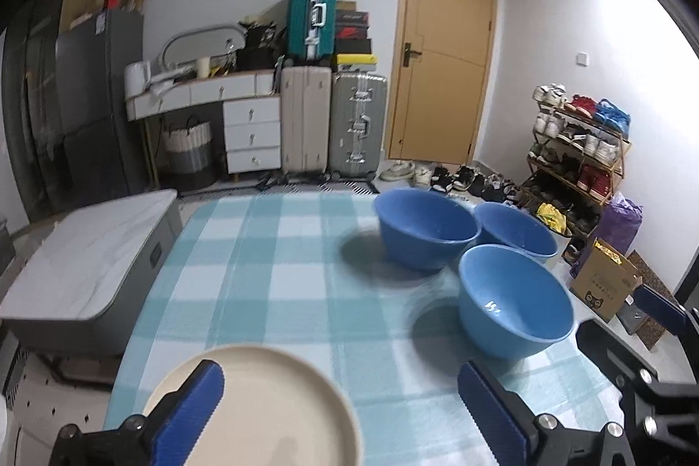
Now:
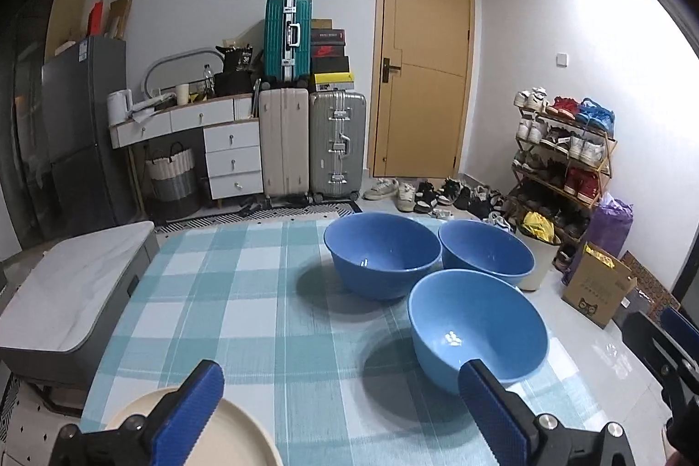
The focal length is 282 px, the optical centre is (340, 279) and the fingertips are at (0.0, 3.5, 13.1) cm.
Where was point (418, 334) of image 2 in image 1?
[471, 298]
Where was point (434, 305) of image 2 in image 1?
[479, 274]
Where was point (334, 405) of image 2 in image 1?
[388, 364]
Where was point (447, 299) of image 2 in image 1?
[488, 271]
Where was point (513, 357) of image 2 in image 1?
[542, 328]
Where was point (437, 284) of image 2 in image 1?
[480, 256]
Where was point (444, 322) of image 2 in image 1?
[486, 292]
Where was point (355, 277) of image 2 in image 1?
[403, 246]
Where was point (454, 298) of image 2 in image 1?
[494, 270]
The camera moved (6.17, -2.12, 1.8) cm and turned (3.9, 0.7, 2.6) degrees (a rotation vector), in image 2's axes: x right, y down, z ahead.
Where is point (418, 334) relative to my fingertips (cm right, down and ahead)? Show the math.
Same point in image 1: (471, 298)
Lens distortion: too large to triangulate
Estimated depth ≈ 24.8 cm
Right of the camera ≈ 7.2 cm
Down from the camera ≈ 5.0 cm
Offset = (right, down, depth) - fingertips = (7.2, 5.0, 24.8) - (0.0, 3.5, 13.1) = (7.2, 1.5, 11.7) cm
Between the fingers? no
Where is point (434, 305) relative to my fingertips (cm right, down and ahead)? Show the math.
Same point in image 1: (479, 274)
Lens distortion: too large to triangulate
Estimated depth ≈ 32.7 cm
Right of the camera ≈ 11.4 cm
Down from the camera ≈ 3.1 cm
Offset = (right, down, depth) - fingertips = (11.4, 3.1, 32.7) - (0.0, 3.5, 13.1) = (11.4, -0.4, 19.6) cm
Between the fingers? no
